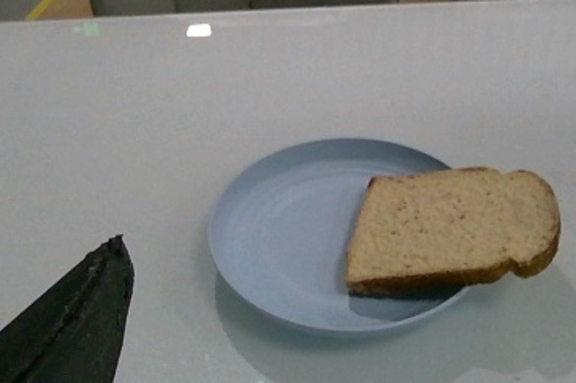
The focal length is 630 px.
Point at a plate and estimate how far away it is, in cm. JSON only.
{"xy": [282, 220], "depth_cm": 48.0}
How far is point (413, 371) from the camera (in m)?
0.365
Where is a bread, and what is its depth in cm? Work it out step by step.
Position in the image: (450, 228)
Edges: (351, 238), (559, 221)
Apparent span = √((559 - 351)² + (238 - 221)²) = 209 px
True span ≈ 13.6 cm
Distance = focal length · true span / apparent span = 630 · 13.6 / 209 = 41.0 cm
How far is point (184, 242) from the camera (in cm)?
46.4
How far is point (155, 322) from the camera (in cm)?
40.3
